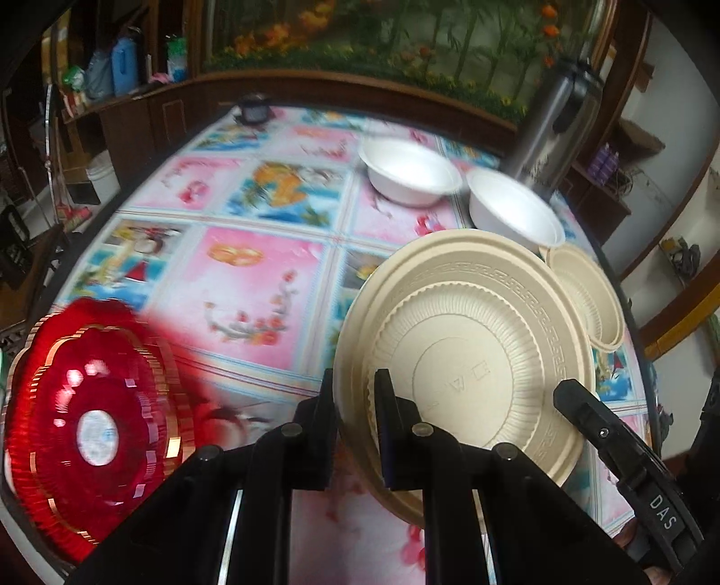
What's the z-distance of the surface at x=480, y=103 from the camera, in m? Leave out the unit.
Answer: 0.918
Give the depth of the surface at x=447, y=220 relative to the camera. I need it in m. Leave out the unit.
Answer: 0.318
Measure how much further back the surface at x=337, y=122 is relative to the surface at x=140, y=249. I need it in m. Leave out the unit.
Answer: 0.231
